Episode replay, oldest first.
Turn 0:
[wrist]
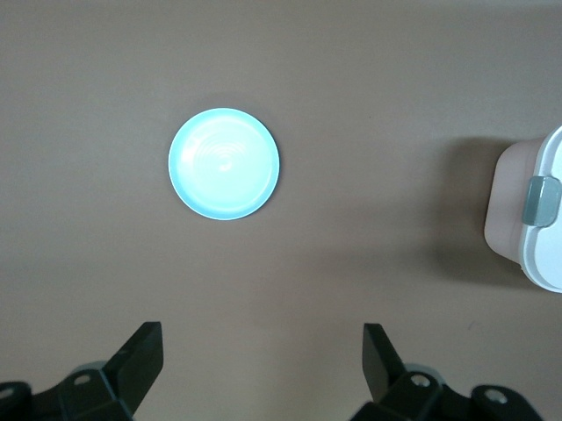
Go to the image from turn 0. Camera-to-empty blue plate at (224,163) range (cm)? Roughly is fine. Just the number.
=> 58
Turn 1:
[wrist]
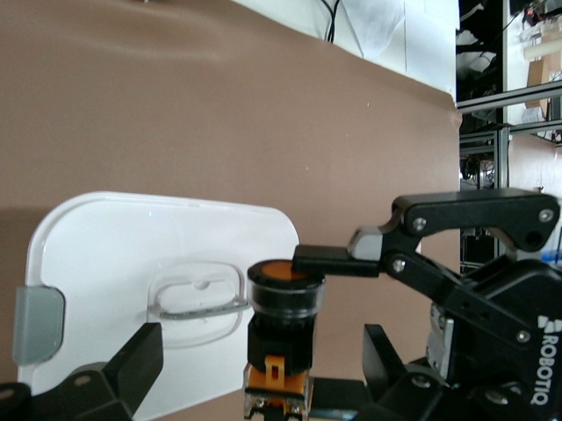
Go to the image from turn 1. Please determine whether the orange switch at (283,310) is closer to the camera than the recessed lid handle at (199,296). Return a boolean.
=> True
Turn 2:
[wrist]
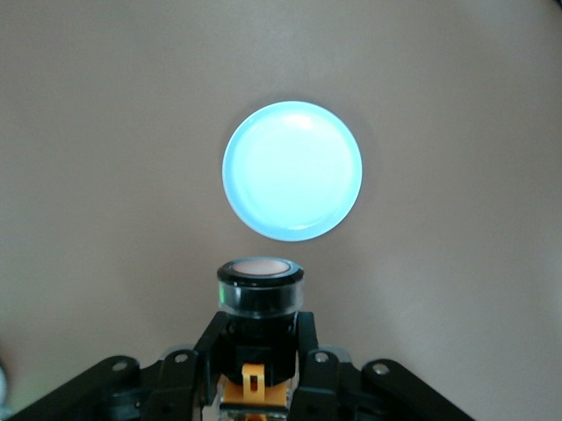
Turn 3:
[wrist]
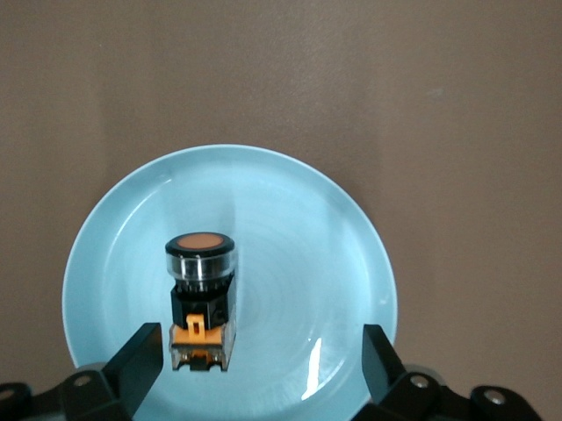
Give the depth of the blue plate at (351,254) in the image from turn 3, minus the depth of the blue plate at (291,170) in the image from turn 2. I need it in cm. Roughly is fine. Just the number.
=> -27
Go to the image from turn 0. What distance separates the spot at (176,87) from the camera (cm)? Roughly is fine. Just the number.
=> 57
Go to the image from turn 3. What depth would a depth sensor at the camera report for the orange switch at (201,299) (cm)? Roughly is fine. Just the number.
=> 17
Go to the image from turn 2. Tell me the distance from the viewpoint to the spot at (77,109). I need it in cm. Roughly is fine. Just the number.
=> 47
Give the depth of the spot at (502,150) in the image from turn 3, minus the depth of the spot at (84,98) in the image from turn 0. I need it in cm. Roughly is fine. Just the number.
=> -37
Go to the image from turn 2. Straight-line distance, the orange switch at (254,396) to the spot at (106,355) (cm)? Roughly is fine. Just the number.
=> 51
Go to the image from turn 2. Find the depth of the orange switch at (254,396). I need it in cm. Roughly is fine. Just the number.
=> 13
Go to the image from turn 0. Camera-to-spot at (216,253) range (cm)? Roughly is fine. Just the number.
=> 61
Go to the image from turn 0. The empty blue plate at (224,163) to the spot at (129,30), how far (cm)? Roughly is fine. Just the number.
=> 27
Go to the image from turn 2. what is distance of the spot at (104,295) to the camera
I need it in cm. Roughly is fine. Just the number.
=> 52
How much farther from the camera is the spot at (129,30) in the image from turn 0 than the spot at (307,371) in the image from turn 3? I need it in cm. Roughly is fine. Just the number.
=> 36
